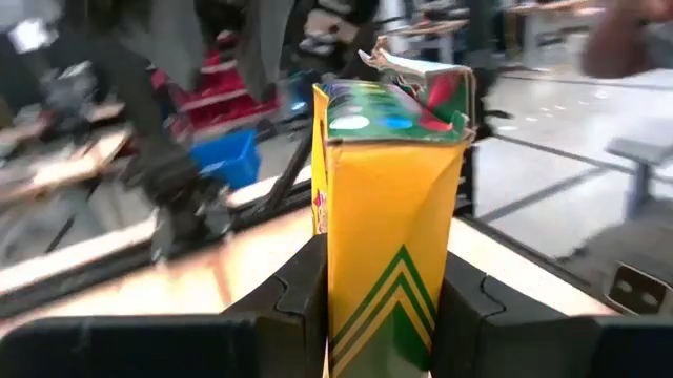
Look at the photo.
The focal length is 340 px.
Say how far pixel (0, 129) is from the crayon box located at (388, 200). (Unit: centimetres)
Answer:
Around 392.6 cm.
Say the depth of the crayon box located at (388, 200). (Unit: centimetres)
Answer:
Estimated at 6.2 cm.
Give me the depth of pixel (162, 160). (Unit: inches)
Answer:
The camera is 19.1 in from pixel (162, 160).
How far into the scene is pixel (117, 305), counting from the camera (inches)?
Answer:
The camera is 18.5 in from pixel (117, 305).
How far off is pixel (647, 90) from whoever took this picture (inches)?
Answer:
That's 126.8 in.
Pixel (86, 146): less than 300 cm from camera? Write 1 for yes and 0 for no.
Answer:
1
